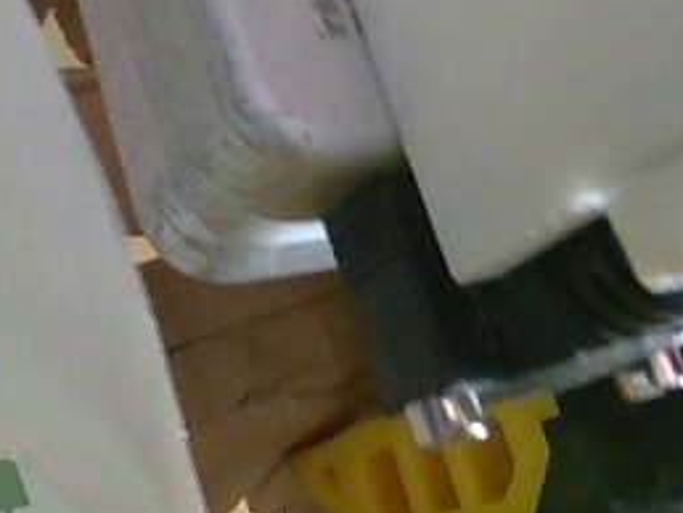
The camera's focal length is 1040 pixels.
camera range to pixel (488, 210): 6.7 cm
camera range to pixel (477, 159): 6.6 cm
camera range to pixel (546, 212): 6.4 cm
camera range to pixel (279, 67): 6.9 cm
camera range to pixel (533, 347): 7.4 cm
